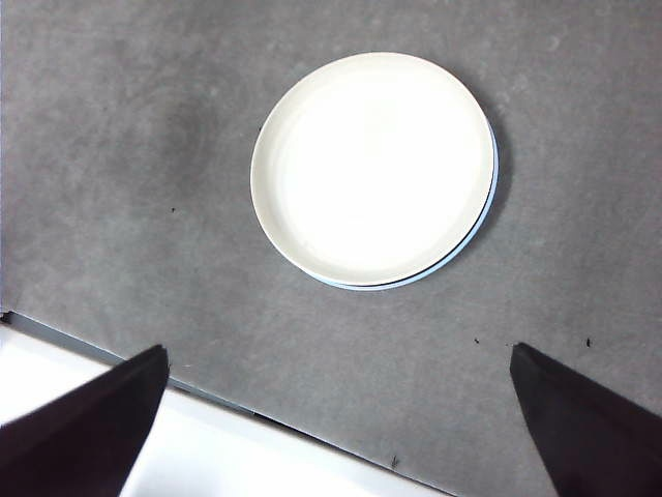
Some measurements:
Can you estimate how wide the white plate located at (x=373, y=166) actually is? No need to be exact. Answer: 20 centimetres
